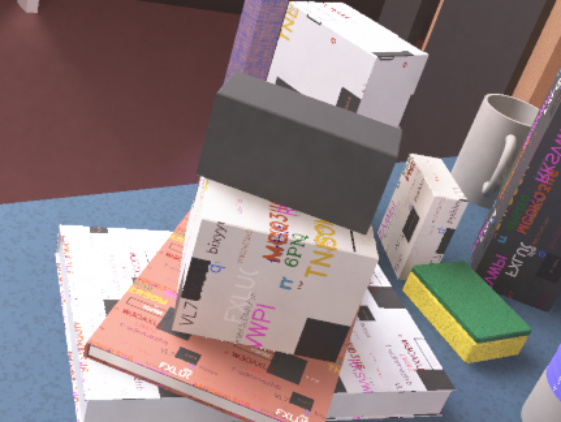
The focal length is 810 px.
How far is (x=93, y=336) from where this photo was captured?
460mm

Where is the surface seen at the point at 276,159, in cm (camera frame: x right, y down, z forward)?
(-0.2, -2.9, 46.4)

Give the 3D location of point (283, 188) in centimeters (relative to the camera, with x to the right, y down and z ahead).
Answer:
(0.2, -1.3, 47.1)

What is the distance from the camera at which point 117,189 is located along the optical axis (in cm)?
211.4

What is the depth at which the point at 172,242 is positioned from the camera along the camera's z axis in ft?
1.839

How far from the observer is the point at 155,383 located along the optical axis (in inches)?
17.95

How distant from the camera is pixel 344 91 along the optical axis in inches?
24.20

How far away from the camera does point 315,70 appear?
0.633 meters

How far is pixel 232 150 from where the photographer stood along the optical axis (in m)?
0.467

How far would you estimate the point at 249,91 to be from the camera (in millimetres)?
466
